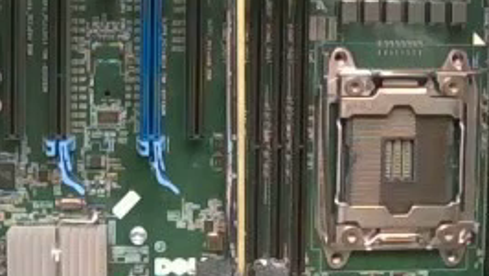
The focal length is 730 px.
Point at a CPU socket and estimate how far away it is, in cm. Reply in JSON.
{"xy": [396, 138], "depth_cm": 33.7}
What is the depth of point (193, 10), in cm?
32.6
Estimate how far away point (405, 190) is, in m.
0.338
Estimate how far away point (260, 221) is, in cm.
33.4
